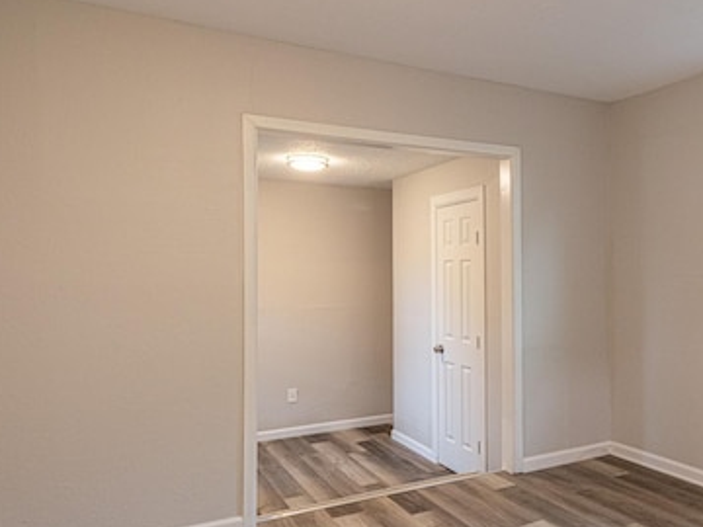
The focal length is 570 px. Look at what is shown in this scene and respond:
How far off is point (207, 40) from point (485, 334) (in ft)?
8.44

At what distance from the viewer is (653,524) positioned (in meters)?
2.67

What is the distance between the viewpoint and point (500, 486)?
11.0ft

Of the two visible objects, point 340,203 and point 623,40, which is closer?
point 623,40

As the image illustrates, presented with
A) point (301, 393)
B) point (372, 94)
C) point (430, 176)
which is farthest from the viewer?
point (301, 393)

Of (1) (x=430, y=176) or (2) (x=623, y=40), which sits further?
(1) (x=430, y=176)

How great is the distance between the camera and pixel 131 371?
2859mm

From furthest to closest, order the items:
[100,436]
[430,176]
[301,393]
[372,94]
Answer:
[301,393]
[430,176]
[372,94]
[100,436]

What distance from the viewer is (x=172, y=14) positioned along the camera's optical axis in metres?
2.94

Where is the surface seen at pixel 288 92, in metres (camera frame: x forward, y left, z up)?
(3.17, 0.30, 0.89)

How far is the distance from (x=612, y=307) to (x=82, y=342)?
3.25 meters

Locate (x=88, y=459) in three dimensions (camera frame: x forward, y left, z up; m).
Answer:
(2.77, 1.14, -0.89)

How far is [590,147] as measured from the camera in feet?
12.8

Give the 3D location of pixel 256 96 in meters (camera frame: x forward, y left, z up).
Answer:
(3.11, 0.45, 0.85)

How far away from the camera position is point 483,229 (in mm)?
4151

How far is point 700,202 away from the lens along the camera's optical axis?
10.5ft

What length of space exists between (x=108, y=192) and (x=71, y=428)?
1.07 meters

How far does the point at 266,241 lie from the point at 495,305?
263 cm

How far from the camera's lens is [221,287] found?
3.01m

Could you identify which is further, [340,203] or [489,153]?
[340,203]

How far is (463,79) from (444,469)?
309cm

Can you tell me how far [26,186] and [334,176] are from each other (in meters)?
3.14

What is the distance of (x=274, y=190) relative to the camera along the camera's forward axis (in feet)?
19.2
